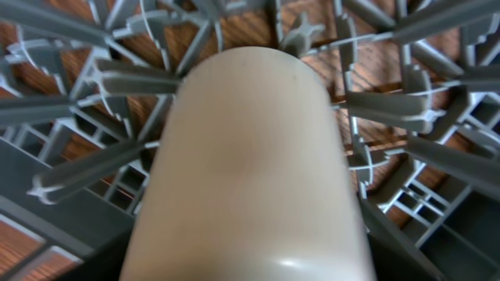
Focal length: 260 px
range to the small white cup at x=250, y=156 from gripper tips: 1.6 inches
